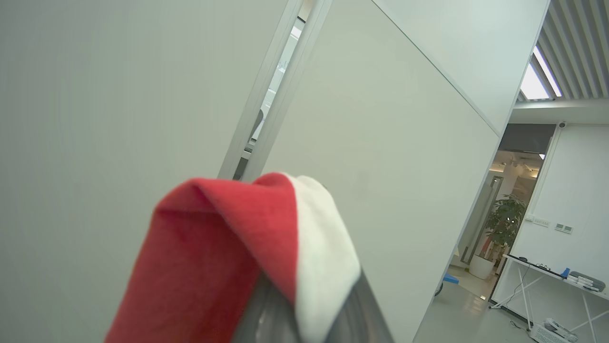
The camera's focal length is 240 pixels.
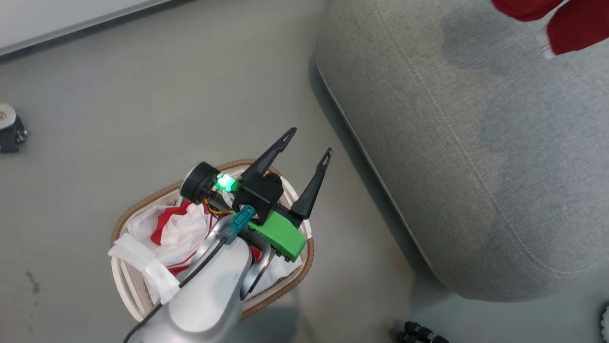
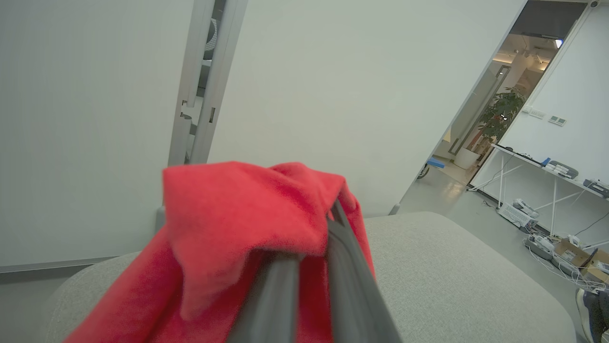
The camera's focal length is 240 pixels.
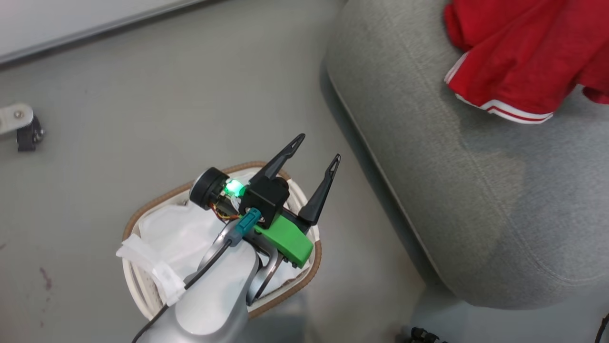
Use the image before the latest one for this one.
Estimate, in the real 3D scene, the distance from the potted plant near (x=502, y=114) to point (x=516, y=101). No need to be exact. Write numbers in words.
Twenty-five centimetres.
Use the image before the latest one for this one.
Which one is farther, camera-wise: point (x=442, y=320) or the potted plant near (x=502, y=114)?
The potted plant near (x=502, y=114).
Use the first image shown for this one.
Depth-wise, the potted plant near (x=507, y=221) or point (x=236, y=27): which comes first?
Point (x=236, y=27).
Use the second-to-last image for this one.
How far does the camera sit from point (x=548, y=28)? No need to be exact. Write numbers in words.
Two hundred seventy-four centimetres.
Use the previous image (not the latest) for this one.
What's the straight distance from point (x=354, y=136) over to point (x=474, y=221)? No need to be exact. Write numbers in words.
Two hundred forty-two centimetres.
